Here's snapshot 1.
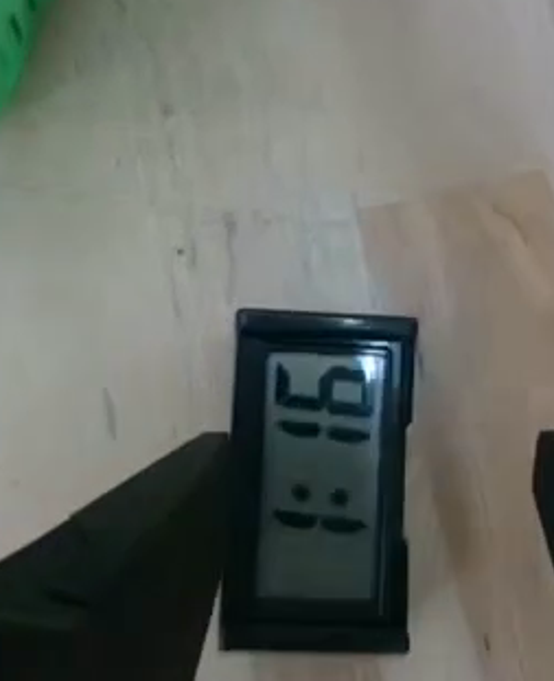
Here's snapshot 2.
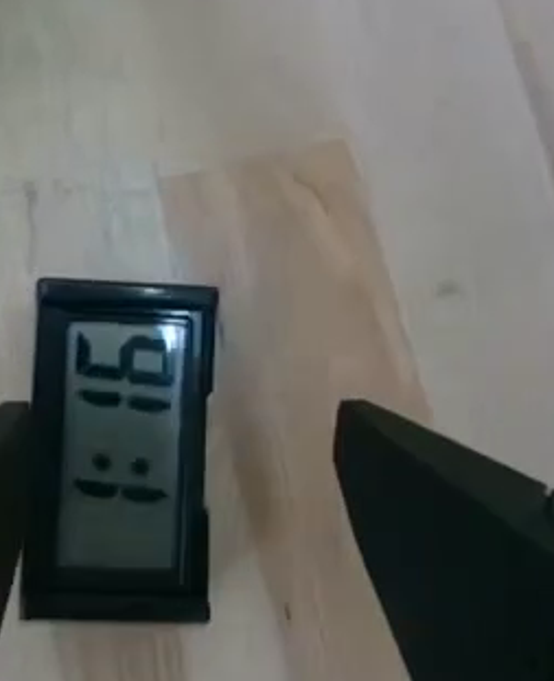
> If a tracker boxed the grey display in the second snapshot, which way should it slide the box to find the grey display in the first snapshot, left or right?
Right.
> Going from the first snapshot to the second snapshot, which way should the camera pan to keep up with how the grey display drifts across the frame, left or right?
Left.
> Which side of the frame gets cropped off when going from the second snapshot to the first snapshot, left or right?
Right.
